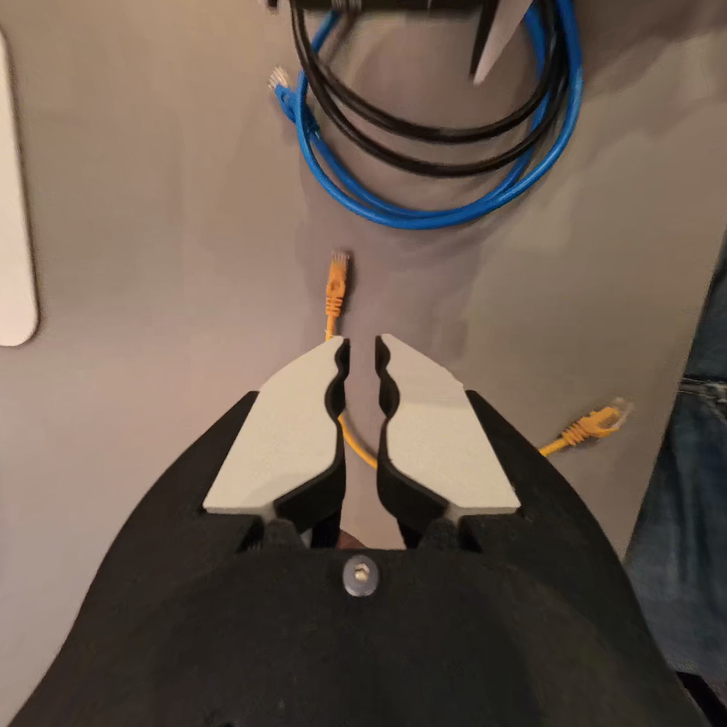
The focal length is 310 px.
range to the spot at pixel (x=652, y=333) (mm)	185
range to the spot at pixel (x=718, y=662) (mm)	207
range to the spot at pixel (x=229, y=451) (mm)	74
range to the spot at pixel (x=647, y=83) (mm)	164
range to the spot at pixel (x=130, y=467) (mm)	254
range to the spot at pixel (x=582, y=121) (mm)	171
